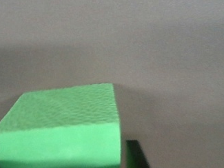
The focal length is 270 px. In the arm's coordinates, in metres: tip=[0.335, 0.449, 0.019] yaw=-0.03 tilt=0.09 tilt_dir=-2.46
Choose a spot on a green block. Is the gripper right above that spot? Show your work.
Green block: pixel (59, 151)
Going straight down, the gripper lands at: (65, 149)
Error right in the picture ≈ 0.002 m
Error up in the picture ≈ 0.023 m
Picture right, in the arm's axes = (cos(yaw), sin(yaw)) = (cos(-0.03), sin(-0.03)) = (1.000, -0.030)
Picture up, in the arm's axes = (-sin(yaw), cos(yaw)) = (0.030, 1.000)
Move = error right × picture right + error up × picture up = 0.002 × (1.000, -0.030) + 0.023 × (0.030, 1.000) = (0.003, 0.023) m
Goal = tip + move = (0.335, 0.449) + (0.003, 0.023) = (0.338, 0.472) m
Length of the move = √(0.003² + 0.023²) = 0.023 m
Lined up (within 0.02 m)? 0.023 ≥ 0.02, so no
